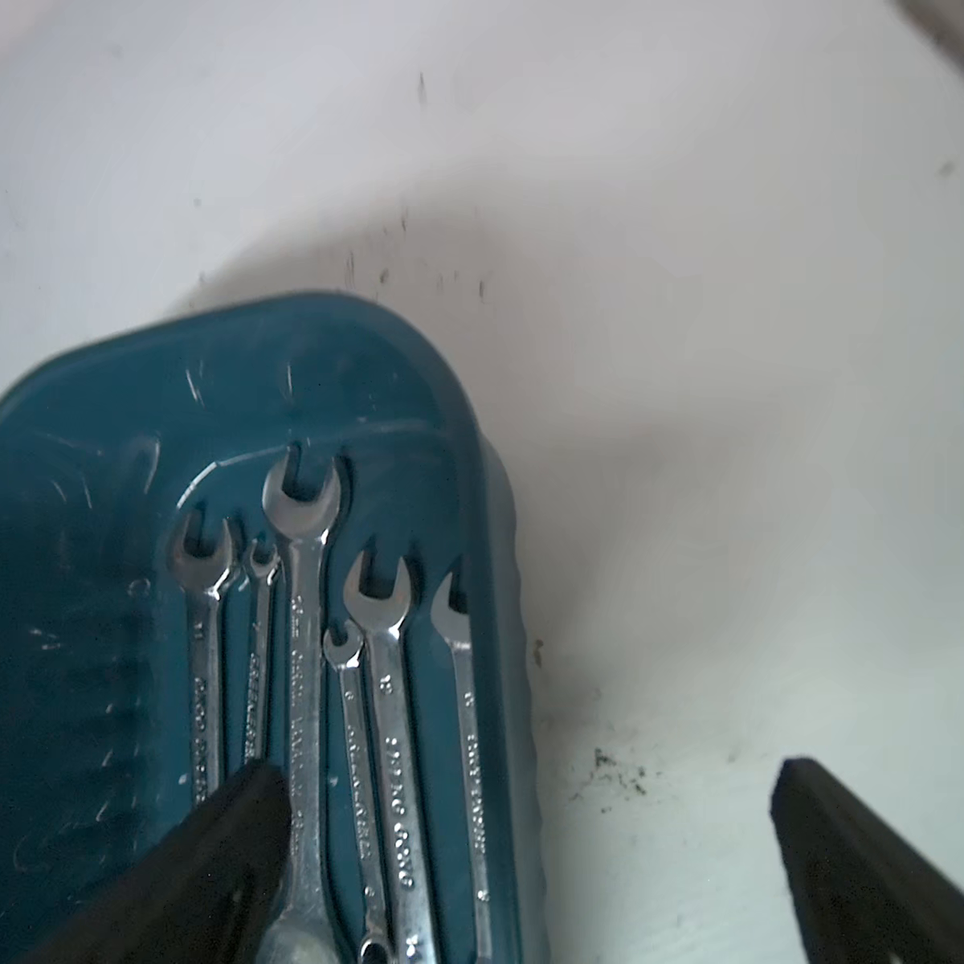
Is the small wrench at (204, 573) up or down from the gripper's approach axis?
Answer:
down
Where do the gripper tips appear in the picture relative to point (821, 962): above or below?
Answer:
above
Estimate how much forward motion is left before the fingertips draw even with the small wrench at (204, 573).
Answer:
~10.2 centimeters
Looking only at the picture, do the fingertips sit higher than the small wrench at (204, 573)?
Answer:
no
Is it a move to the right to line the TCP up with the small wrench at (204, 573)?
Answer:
no
